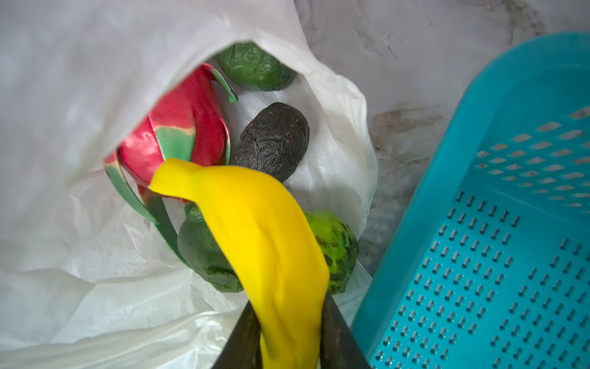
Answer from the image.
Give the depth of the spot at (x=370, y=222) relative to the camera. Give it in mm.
191 mm

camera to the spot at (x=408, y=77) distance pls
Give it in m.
0.182 m

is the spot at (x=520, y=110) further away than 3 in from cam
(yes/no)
yes

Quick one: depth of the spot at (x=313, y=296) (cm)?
7.5 cm

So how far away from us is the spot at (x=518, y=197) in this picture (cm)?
16.6 cm

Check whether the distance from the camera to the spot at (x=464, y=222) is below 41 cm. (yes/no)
yes

